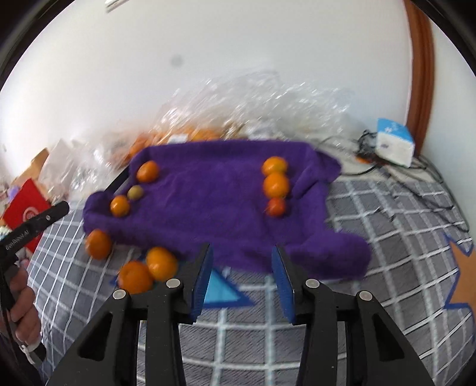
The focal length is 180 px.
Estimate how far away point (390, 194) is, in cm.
21.6
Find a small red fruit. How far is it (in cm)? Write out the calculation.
Location: (277, 206)
Opposite edges: (267, 207), (286, 208)
Apparent size = √((286 − 267)² + (208 − 207)²) = 19 px
Real size ≈ 2.2 cm
Depth = focal length × real size ÷ apparent size = 180 × 2.2 ÷ 19 = 20.8 cm
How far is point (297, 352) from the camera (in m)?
0.107
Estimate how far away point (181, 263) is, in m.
0.185
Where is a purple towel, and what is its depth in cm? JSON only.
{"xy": [214, 202], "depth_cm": 24.3}
